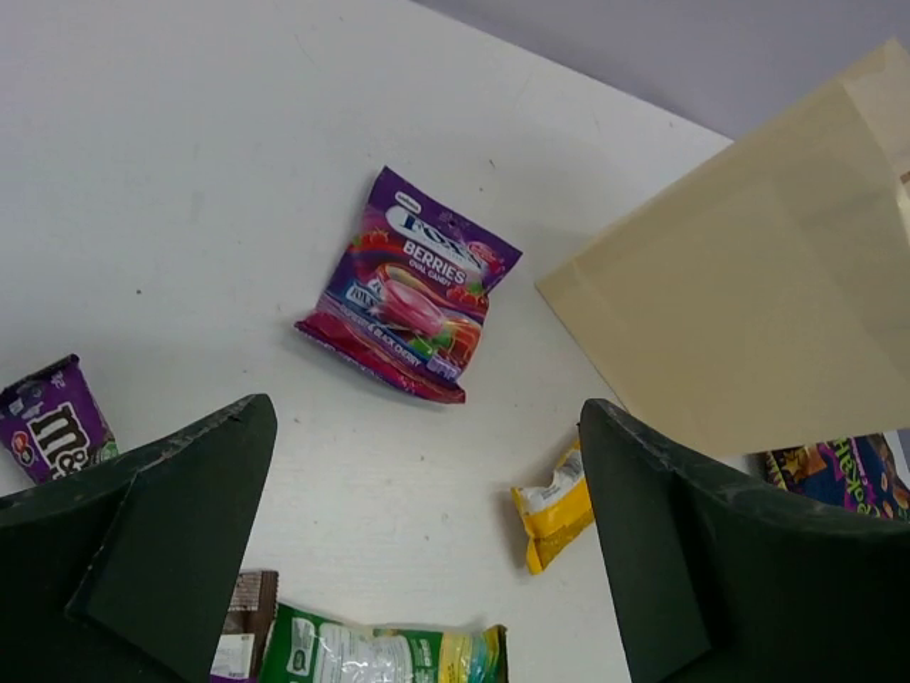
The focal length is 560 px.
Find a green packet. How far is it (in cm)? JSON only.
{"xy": [314, 648], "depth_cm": 31.4}
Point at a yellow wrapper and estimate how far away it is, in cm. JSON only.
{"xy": [555, 511], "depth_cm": 41.1}
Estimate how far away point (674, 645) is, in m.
0.087
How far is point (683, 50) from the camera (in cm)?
62.6
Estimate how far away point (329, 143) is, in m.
0.460
